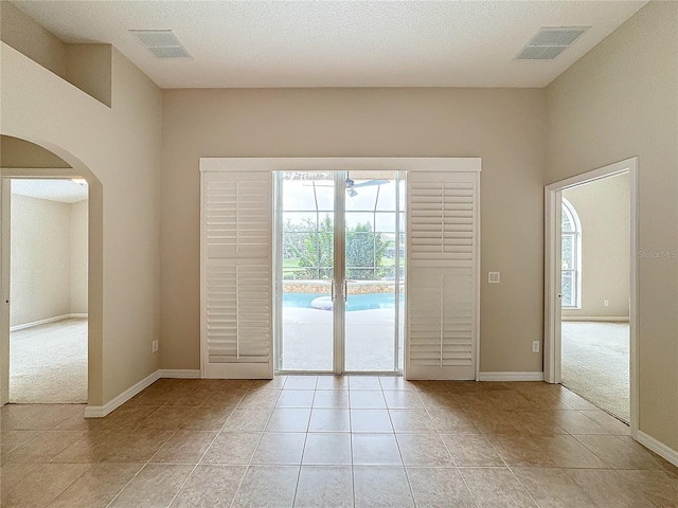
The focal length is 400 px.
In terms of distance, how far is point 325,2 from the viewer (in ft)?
8.99

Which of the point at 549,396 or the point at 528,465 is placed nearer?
the point at 528,465

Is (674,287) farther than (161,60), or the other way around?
(161,60)

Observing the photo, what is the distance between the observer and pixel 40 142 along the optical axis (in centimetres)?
266

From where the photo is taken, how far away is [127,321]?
3.62 metres

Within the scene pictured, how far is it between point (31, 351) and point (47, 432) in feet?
9.87

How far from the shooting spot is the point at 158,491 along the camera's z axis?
224 cm

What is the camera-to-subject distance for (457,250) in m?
4.14

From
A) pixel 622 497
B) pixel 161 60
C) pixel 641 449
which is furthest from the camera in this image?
pixel 161 60

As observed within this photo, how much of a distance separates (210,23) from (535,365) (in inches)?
173

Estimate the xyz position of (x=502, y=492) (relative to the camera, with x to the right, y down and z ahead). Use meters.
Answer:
(0.92, 1.35, 2.23)

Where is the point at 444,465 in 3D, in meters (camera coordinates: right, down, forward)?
(0.67, 1.34, 2.52)

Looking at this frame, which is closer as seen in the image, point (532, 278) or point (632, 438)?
point (632, 438)

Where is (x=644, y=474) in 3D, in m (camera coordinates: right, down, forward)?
(1.86, 1.35, 2.41)

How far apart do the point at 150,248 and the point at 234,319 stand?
44.0 inches

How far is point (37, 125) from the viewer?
2561 millimetres

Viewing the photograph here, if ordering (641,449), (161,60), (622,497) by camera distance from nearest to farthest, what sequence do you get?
(622,497), (641,449), (161,60)

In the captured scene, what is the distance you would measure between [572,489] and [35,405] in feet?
13.6

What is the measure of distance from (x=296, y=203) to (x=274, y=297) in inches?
41.7

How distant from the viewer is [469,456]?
263 centimetres

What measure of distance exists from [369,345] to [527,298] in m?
1.75

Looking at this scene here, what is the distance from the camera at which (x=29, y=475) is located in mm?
2391

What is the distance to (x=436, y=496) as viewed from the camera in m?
2.20
